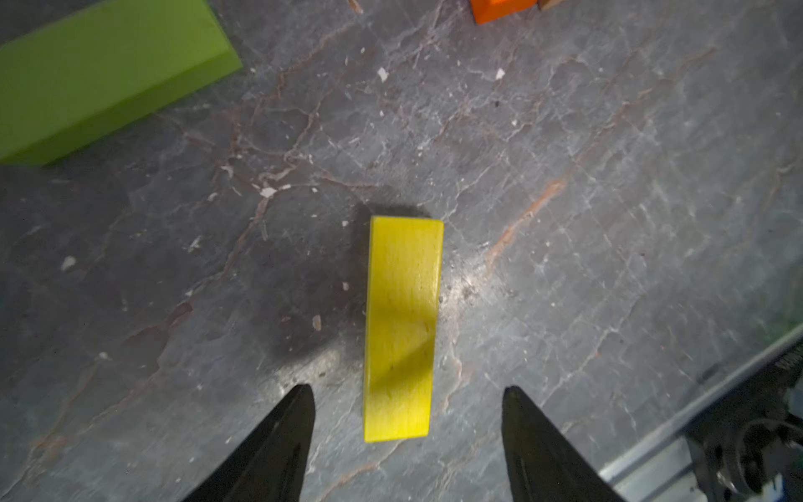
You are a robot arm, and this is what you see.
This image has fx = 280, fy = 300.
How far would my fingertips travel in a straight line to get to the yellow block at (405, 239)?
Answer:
5.4 cm.
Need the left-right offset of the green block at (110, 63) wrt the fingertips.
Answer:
Left by 8.9 cm.
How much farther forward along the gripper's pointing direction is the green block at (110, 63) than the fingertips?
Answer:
3.6 cm.
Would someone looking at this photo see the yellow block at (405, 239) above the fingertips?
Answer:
Yes.
